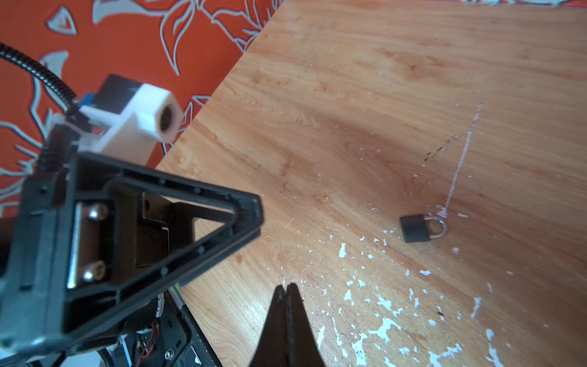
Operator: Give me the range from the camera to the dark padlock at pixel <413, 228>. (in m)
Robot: The dark padlock at pixel <413, 228> lies at roughly 0.268 meters from the camera.
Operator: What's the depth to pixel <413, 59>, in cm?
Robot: The distance between the lens and pixel <413, 59> is 37.5 centimeters.
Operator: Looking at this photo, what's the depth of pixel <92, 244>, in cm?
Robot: The range from the camera to pixel <92, 244> is 8.2 centimeters.
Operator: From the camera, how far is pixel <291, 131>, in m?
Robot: From the lens, pixel <291, 131> is about 0.416 meters away.
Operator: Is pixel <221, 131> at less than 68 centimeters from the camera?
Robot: Yep
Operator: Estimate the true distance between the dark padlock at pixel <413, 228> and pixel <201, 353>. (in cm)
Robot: The direct distance between the dark padlock at pixel <413, 228> and pixel <201, 353> works out to 36.0 centimeters.
